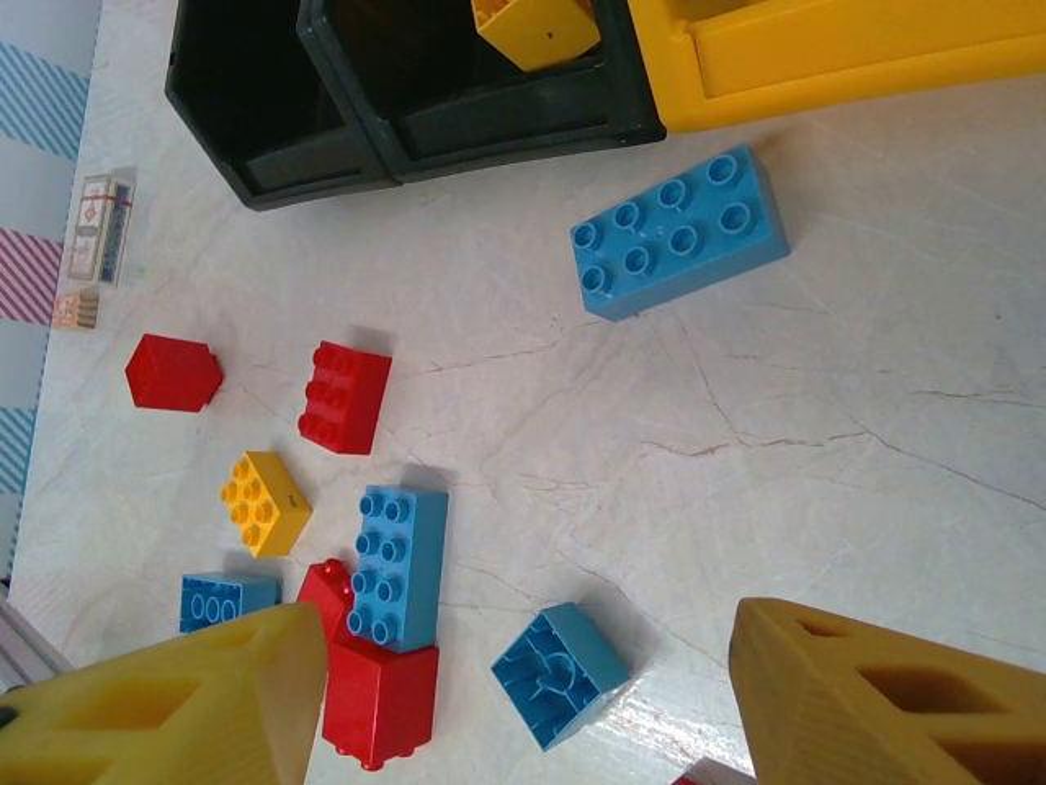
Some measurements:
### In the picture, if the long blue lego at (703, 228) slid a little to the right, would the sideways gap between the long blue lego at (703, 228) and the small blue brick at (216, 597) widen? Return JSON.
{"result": "yes"}

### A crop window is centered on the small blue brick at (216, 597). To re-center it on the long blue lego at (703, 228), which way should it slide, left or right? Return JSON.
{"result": "right"}

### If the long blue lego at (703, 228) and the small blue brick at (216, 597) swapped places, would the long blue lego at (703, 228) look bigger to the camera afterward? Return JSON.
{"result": "no"}

